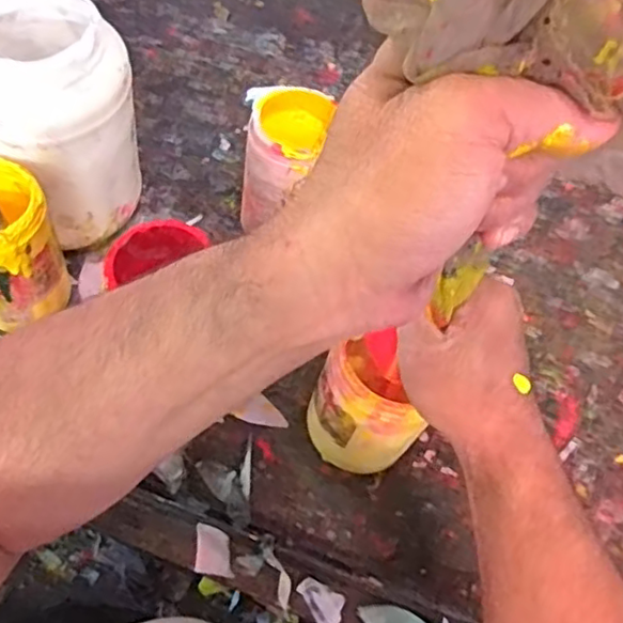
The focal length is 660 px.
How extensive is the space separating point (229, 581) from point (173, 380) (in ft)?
1.205

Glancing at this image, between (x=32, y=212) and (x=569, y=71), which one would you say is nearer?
(x=569, y=71)

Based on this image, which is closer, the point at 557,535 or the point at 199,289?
the point at 199,289

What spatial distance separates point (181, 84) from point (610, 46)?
2.320ft

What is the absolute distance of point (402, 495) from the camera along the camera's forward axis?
2.065 feet

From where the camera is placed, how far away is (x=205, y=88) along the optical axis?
0.834 metres

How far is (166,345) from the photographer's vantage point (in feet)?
0.840

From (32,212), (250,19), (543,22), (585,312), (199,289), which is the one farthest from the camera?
(250,19)

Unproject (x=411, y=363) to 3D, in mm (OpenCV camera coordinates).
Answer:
(57, 30, 410)

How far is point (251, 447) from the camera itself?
622mm

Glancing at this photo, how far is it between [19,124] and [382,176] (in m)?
0.422

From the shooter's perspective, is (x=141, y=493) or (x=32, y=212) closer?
(x=32, y=212)

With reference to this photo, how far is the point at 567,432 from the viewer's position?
0.679m

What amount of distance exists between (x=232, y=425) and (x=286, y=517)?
3.70 inches

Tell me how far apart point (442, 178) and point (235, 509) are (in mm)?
470

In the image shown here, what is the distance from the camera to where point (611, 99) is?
222 mm

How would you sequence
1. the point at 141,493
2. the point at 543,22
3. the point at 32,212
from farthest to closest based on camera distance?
the point at 141,493
the point at 32,212
the point at 543,22

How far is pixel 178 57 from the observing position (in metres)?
0.856

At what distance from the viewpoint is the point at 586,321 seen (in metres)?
0.744

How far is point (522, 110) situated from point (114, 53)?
1.437 ft

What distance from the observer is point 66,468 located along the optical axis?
28.2 centimetres

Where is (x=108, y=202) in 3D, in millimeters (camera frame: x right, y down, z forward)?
(-207, -111, 646)

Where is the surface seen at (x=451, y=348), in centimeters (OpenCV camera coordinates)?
(7.8, 2.0, 40.0)
